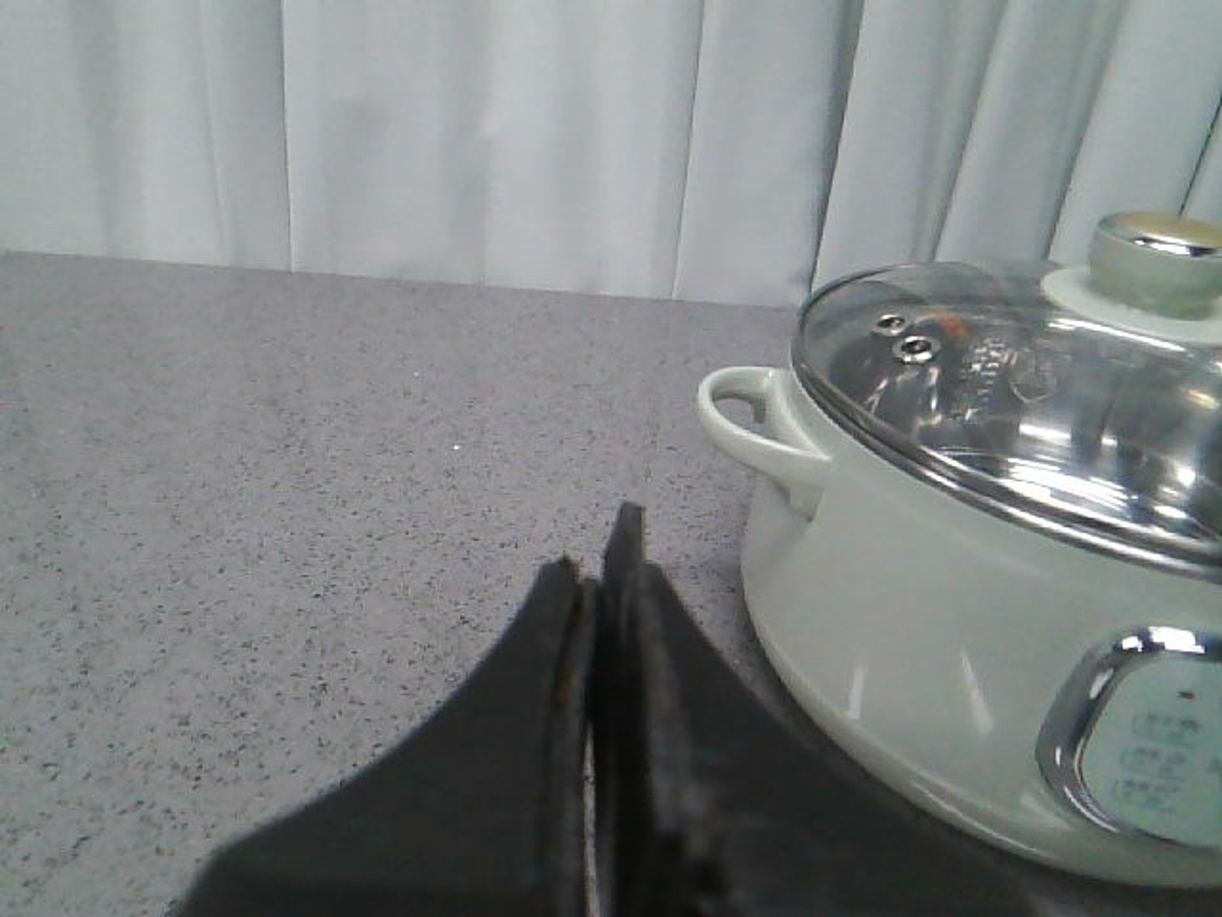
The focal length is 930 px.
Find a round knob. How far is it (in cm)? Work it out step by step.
Pixel: (1158, 253)
Edge pixels: (1154, 214), (1154, 314)
Size in the image = 314 - 214 = 100 px
Actual size ≈ 3.6 cm
Depth = focal length · actual size / size in the image = 930 · 3.6 / 100 = 33.5 cm
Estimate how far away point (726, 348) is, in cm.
72.1
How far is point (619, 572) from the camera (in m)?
0.121
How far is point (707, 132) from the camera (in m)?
0.735
